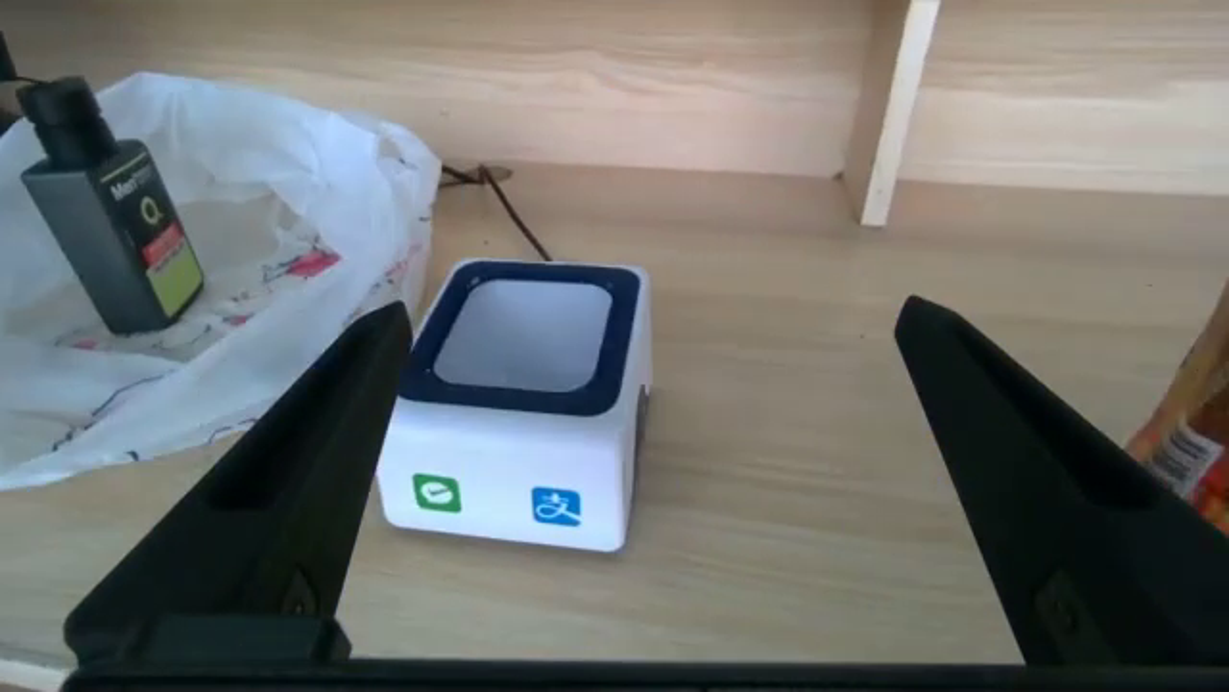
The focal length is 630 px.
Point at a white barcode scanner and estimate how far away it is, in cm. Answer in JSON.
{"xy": [519, 416], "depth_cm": 22.7}
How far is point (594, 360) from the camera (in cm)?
25.2
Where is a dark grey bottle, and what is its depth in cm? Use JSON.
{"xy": [112, 220], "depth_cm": 35.3}
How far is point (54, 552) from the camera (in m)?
0.257
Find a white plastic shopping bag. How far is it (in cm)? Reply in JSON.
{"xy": [375, 173], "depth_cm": 44.6}
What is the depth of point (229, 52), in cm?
62.7
